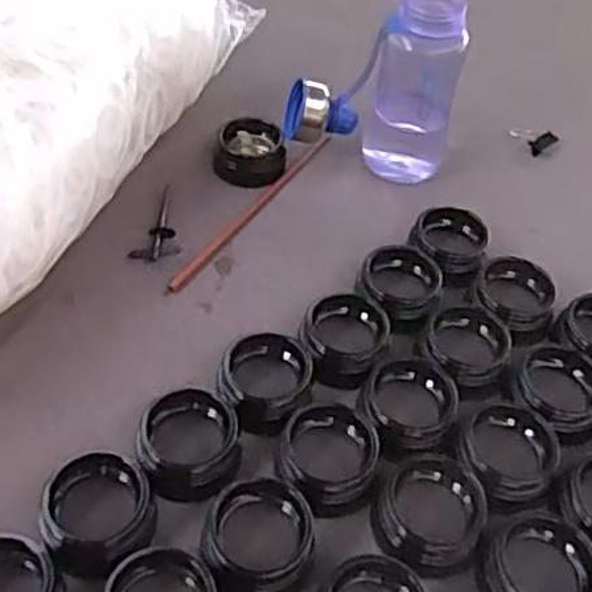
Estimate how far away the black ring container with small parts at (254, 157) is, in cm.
71.7
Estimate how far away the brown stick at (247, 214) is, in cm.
69.1
